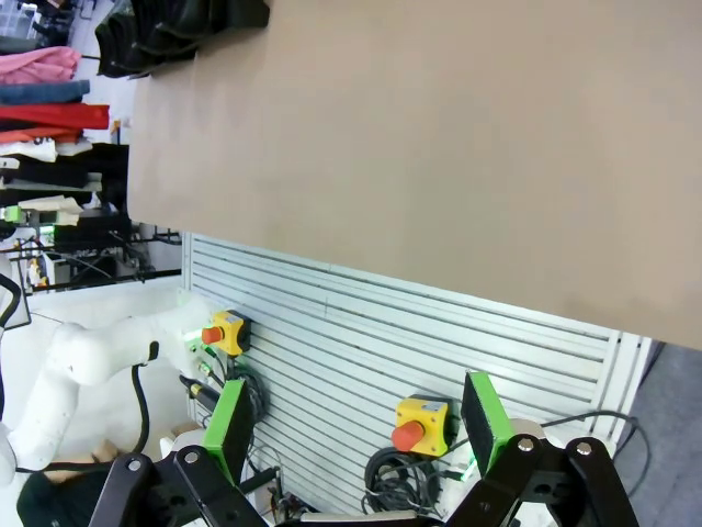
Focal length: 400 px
If I'm looking through this camera, how far away is the surface at (460, 488) in cm?
Answer: It's about 57.0 cm away.
Give the 3D distance separating the surface at (147, 260) and the surface at (460, 488). (in cm)
Answer: About 306.0 cm, straight-line.
Is it the case that the surface at (66, 91) lies farther from the camera than the surface at (489, 86)? Write 1 for yes and 0 for no.
Answer: 1
What is the distance between the camera and the surface at (692, 226) in cm?
Answer: Its depth is about 26.7 cm.
What depth does the camera see the surface at (98, 332) at in cm?
Answer: Somewhere near 72.5 cm.
What depth does the camera see the surface at (210, 214) at in cm?
Answer: I'd say 68.7 cm.
What's the distance to the surface at (147, 260) from the camera position in cm?
Answer: 297.0 cm from the camera.
